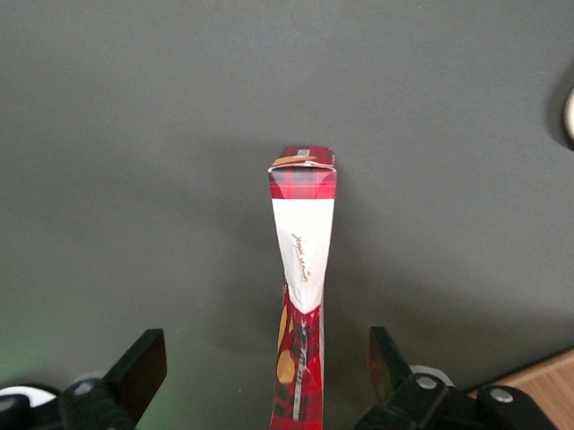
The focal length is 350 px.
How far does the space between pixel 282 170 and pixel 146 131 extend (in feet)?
0.560

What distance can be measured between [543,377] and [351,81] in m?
0.315

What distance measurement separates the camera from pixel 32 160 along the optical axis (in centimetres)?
33.5

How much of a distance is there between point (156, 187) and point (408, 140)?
9.10 inches

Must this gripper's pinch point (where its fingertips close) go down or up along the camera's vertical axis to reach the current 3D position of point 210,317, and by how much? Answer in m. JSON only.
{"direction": "down", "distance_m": 0.051}

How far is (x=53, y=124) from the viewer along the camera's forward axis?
0.322m

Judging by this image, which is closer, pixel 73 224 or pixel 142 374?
pixel 142 374

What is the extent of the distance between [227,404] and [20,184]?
1.054 feet

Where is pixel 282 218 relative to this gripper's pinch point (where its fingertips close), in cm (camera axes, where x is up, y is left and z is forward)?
(5.3, -0.8, 4.9)

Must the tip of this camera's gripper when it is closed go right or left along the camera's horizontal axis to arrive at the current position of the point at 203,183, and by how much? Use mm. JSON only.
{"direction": "left", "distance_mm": 68}

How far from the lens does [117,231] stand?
0.347 m

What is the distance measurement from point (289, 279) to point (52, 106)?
0.275m

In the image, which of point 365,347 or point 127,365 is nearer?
point 127,365

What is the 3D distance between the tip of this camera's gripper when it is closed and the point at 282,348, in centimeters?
11.8

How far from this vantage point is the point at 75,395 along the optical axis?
0.329 feet

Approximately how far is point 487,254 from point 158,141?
313mm

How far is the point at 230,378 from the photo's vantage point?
386mm

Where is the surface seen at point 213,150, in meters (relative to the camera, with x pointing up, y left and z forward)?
(0.062, 0.069, 0.311)

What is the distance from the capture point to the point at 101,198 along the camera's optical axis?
339 mm

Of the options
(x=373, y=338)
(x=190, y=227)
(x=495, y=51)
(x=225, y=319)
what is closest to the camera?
(x=373, y=338)

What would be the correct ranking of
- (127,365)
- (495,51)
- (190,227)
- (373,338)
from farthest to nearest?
1. (190,227)
2. (495,51)
3. (373,338)
4. (127,365)

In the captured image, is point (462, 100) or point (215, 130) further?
point (215, 130)

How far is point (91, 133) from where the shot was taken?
32.0 centimetres

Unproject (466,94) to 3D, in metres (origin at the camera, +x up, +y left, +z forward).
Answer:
(0.099, -0.140, 0.273)

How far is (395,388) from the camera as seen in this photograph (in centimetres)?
11.1

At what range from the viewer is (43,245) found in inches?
14.28

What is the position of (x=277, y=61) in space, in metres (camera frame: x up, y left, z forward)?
(0.129, 0.010, 0.282)
